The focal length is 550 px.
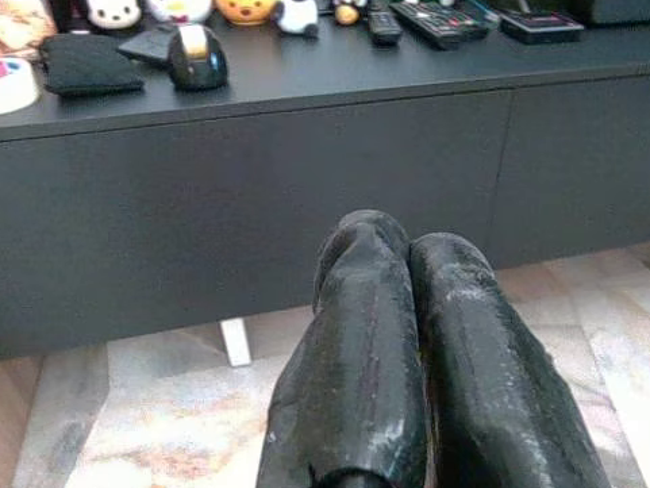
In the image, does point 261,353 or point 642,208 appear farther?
point 261,353

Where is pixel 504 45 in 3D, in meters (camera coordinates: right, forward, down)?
(0.261, 0.767, -0.290)

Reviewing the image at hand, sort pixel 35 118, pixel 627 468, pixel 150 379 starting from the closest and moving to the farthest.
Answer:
pixel 35 118, pixel 627 468, pixel 150 379

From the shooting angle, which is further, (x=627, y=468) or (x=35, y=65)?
(x=627, y=468)

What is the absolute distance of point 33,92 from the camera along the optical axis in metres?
0.633

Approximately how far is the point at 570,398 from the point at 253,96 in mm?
618

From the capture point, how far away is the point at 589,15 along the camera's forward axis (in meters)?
0.820

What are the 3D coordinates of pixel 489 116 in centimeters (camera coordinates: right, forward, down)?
(21.9, 70.3, -16.9)

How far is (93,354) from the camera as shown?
3.461 ft

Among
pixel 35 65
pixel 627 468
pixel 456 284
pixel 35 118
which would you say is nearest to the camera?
pixel 456 284

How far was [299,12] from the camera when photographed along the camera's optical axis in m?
0.797

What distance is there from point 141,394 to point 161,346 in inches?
4.26

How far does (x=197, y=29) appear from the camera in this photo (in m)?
0.637

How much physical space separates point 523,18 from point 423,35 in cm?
17.1

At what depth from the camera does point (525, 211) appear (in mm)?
811

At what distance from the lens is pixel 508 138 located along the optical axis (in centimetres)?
72.9

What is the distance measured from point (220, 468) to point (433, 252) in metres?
0.867

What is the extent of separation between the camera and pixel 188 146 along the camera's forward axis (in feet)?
2.109

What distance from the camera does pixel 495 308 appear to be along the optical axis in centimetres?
6.7

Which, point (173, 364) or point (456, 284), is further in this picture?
point (173, 364)

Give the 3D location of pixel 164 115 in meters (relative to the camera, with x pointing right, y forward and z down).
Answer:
(-0.180, 0.618, -0.144)

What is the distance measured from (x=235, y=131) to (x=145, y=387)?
561mm

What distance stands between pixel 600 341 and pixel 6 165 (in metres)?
1.007
